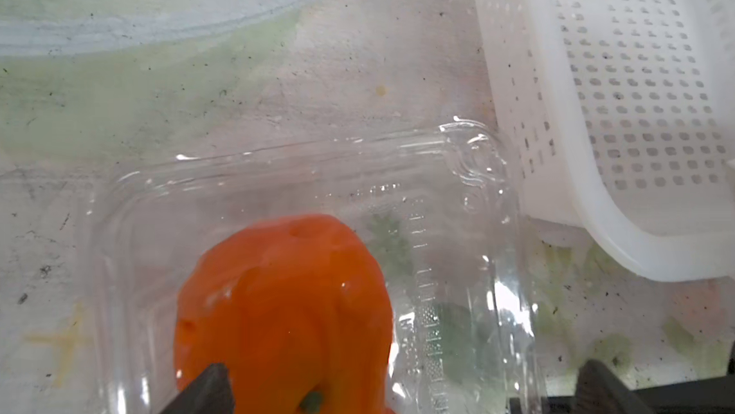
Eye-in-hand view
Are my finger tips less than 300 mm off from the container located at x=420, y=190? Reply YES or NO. YES
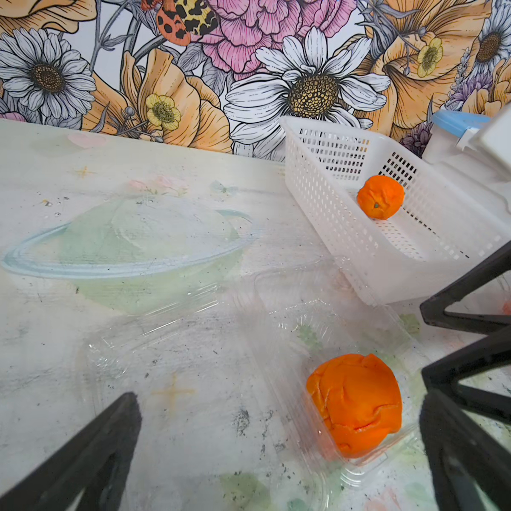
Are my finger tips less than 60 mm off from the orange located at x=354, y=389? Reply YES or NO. NO
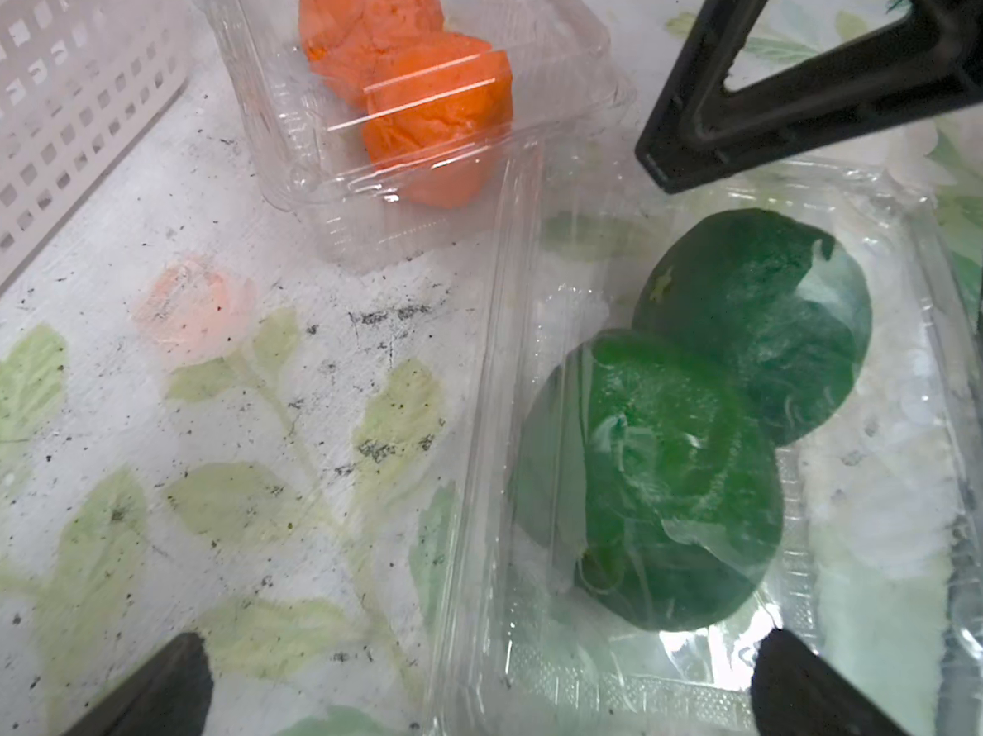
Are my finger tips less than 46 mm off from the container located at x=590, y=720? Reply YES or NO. NO
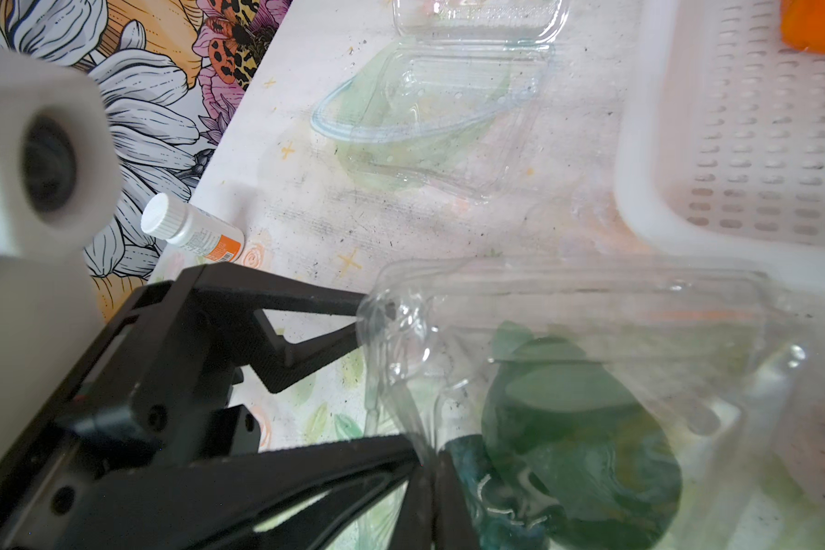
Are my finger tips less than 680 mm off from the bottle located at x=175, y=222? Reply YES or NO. YES
